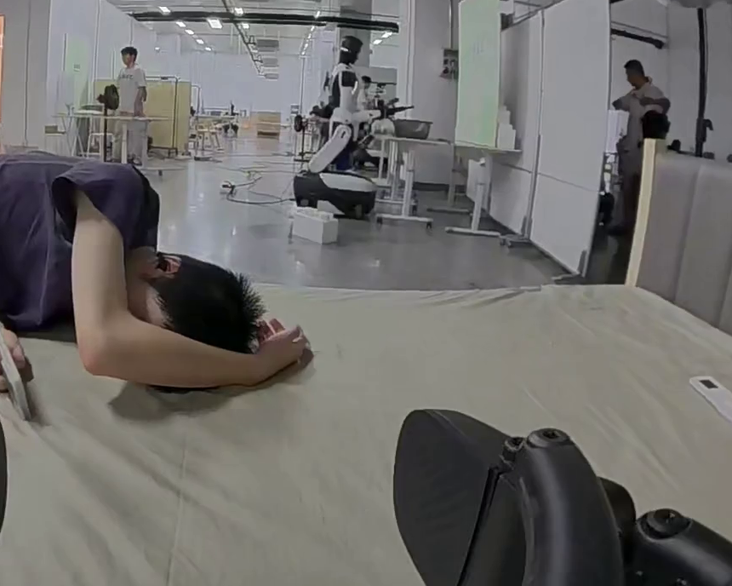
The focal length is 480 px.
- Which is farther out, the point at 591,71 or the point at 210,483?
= point at 591,71
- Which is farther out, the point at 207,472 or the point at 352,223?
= point at 352,223
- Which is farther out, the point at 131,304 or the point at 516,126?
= point at 516,126
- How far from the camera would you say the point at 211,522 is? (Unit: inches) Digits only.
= 16.1
